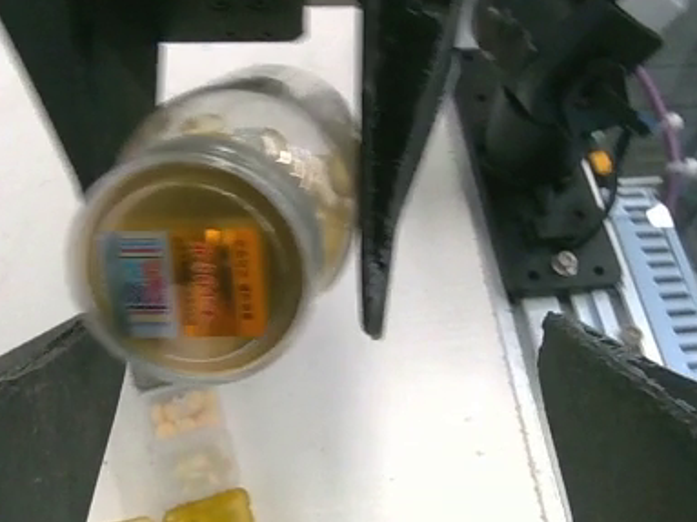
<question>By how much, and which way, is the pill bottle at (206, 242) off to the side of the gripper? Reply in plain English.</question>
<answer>To line the gripper up with the pill bottle at (206, 242), it needs to move 0.019 m to the left.</answer>
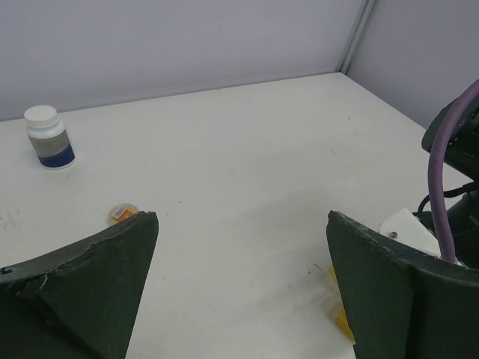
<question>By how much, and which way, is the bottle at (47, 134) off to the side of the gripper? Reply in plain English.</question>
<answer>To line the gripper up with the bottle at (47, 134), it needs to move 0.272 m to the left.</answer>
